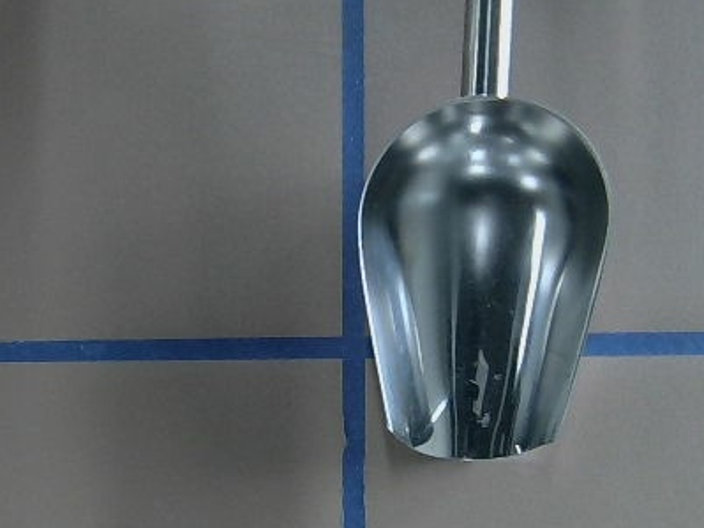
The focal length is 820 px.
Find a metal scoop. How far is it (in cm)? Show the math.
Location: (484, 205)
Opposite edges: (362, 199), (606, 199)
Size in pixels = 606 - 362 = 244 px
Physical size ~ 9.3 cm
Depth = focal length * physical size / size in pixels = 820 * 9.3 / 244 = 31.3 cm
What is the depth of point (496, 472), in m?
0.357
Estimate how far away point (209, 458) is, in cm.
37.4
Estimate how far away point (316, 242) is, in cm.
37.3
